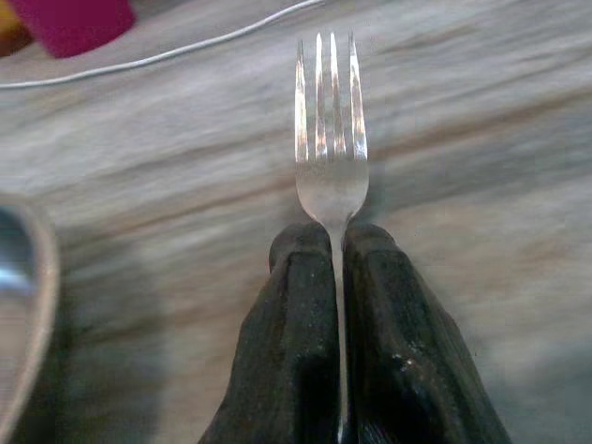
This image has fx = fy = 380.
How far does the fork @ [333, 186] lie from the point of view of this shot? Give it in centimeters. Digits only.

12.7

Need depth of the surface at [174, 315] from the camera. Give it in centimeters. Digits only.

10.3

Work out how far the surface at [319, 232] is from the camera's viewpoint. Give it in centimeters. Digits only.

10.4

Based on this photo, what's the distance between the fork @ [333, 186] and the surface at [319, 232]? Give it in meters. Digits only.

0.028

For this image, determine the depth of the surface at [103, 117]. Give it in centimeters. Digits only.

19.4

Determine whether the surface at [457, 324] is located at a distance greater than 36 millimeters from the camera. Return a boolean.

true

